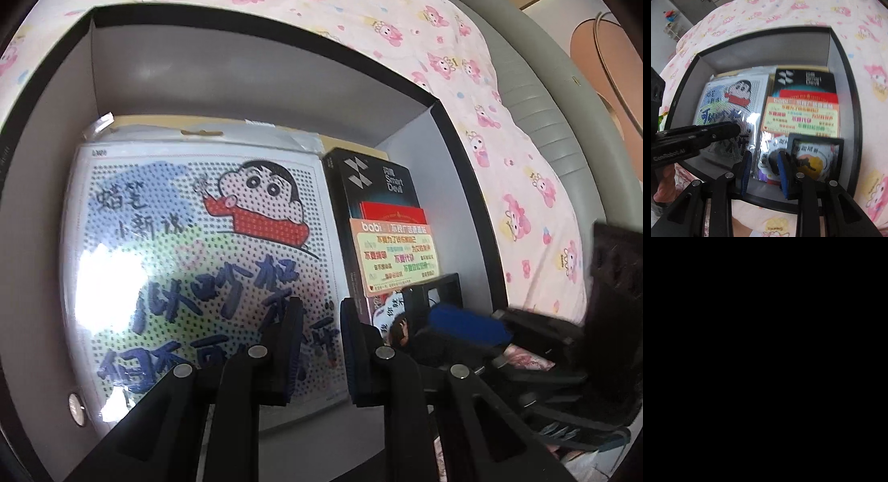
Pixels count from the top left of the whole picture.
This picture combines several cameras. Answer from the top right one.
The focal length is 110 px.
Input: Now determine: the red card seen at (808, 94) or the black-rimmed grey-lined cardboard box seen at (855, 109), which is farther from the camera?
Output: Ranking the red card seen at (808, 94) and the black-rimmed grey-lined cardboard box seen at (855, 109) by depth, the farther comes out as the red card.
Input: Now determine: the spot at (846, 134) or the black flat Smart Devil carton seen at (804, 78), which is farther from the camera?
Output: Ranking the spot at (846, 134) and the black flat Smart Devil carton seen at (804, 78) by depth, the farther comes out as the black flat Smart Devil carton seen at (804, 78).
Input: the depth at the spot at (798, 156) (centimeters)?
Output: Looking through the camera, the spot at (798, 156) is about 13.2cm away.
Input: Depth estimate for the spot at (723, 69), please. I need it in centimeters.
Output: The spot at (723, 69) lies at roughly 27.1cm from the camera.
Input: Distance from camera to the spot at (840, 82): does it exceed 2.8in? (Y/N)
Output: Y
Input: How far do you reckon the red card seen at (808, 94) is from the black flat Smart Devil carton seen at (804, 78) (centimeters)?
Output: The segment joining the red card seen at (808, 94) and the black flat Smart Devil carton seen at (804, 78) has a length of 3.2cm.
